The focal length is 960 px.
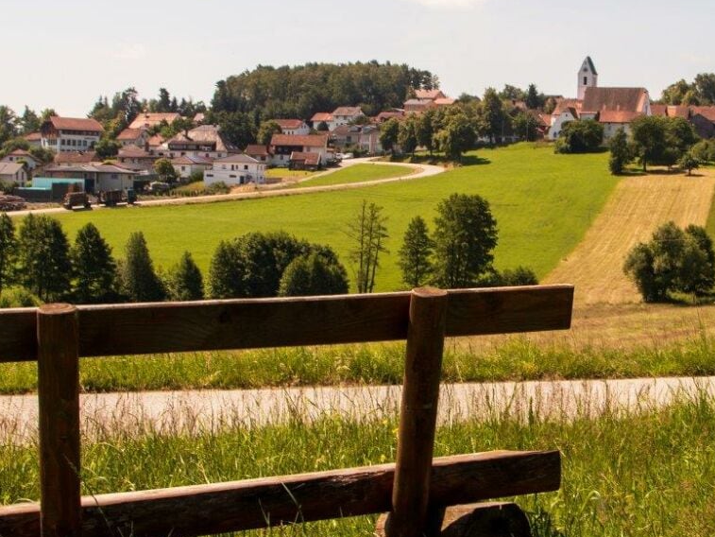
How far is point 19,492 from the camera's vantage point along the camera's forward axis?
4931mm

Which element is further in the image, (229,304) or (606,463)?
(606,463)

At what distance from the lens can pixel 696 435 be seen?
675 cm

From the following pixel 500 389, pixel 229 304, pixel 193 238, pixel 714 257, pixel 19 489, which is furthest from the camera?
pixel 193 238

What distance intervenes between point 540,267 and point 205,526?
66.9 m

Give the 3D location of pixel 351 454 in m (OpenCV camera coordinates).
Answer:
(-0.03, 1.11, 5.73)

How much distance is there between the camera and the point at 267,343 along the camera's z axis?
388 cm

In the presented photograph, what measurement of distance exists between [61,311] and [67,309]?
0.02 metres

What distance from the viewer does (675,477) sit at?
559cm

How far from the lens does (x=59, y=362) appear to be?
350cm

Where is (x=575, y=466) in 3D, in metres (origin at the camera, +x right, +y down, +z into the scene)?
(1.31, 1.19, 5.71)

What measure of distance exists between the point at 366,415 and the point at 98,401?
3.35 m

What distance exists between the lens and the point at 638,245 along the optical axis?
6228 cm

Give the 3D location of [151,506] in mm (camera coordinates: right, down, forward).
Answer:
(-789, 911, 3680)

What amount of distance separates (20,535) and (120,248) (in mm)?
75073

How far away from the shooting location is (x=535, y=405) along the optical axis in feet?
25.1

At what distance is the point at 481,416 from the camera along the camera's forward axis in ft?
23.2

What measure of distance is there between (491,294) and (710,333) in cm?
1314

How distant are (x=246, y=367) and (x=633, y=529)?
20.8ft

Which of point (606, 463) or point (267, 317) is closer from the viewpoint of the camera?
point (267, 317)

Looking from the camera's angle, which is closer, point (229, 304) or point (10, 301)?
point (229, 304)

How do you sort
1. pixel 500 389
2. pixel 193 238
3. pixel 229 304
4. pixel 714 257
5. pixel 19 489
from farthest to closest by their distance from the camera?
1. pixel 193 238
2. pixel 714 257
3. pixel 500 389
4. pixel 19 489
5. pixel 229 304

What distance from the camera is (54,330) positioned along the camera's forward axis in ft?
11.4
